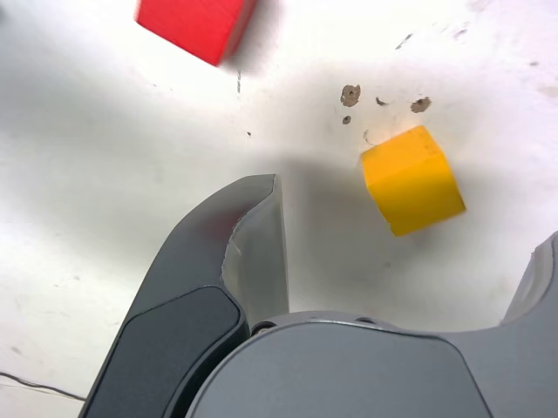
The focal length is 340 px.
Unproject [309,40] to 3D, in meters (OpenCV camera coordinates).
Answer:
(0.017, -0.090, 0.180)

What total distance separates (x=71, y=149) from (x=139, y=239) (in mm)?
84

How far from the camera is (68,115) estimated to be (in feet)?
0.72

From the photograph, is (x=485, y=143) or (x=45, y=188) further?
(x=45, y=188)

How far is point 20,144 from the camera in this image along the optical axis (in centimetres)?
23.5

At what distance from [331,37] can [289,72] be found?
0.03 metres

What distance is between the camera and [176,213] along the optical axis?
0.25 metres

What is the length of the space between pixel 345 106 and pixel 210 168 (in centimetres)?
9.6

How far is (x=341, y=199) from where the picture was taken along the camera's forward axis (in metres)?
0.23

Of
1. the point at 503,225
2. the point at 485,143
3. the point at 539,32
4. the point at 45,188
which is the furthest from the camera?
the point at 45,188

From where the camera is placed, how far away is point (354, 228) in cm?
24.3

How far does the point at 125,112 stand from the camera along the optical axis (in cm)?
21.4

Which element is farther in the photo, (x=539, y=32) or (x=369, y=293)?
(x=369, y=293)

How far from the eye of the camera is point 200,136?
0.713 feet

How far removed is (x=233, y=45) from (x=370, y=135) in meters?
0.09

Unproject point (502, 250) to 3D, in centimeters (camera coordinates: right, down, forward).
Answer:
(16.1, 2.9, 24.0)

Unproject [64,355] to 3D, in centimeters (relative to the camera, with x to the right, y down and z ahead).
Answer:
(-24.0, 16.6, 38.3)

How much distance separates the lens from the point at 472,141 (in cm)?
20.0

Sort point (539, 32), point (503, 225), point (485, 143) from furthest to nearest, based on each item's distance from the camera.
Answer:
point (503, 225), point (485, 143), point (539, 32)

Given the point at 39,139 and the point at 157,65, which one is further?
the point at 39,139

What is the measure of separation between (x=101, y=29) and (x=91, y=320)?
10.90 inches

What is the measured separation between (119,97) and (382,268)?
219 millimetres

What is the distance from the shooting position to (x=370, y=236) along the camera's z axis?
9.68 inches
